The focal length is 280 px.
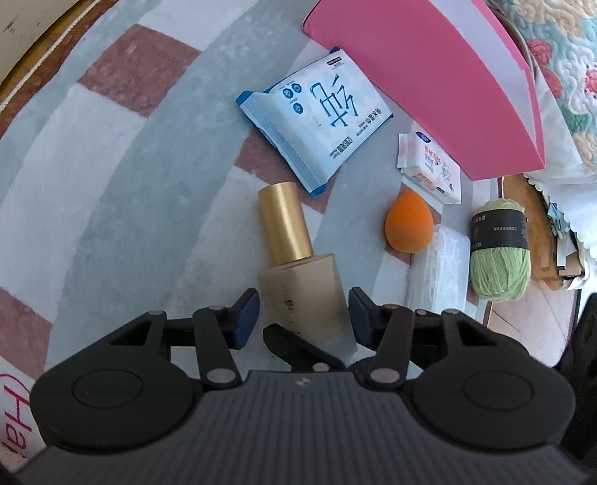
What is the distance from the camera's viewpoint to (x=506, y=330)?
35.6cm

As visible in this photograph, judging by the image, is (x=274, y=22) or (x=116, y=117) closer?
(x=116, y=117)

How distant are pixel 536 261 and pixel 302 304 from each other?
2.106 feet

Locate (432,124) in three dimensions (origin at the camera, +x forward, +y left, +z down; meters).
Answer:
(0.256, -0.139, -0.112)

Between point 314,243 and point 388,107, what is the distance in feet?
0.532

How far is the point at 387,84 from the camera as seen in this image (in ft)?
0.759

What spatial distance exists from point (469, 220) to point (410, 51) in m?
0.211

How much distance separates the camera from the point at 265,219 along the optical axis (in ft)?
0.499

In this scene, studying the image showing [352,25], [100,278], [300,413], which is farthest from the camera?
[352,25]

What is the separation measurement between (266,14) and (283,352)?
0.261 metres

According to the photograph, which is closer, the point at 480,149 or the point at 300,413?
the point at 300,413

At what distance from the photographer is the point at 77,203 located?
0.119 meters

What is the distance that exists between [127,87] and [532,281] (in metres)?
0.720

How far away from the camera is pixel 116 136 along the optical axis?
0.435ft

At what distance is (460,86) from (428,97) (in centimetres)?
3.7

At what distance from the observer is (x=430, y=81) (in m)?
0.204

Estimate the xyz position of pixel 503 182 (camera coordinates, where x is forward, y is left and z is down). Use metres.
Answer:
(0.384, -0.349, -0.083)

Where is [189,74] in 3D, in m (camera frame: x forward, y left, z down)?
(0.157, 0.076, -0.107)

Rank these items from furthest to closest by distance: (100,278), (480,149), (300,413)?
(480,149)
(100,278)
(300,413)

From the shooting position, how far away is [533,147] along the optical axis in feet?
0.661

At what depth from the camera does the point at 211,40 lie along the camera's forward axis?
0.166m

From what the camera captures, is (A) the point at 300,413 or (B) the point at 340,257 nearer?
(A) the point at 300,413

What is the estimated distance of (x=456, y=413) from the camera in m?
0.044
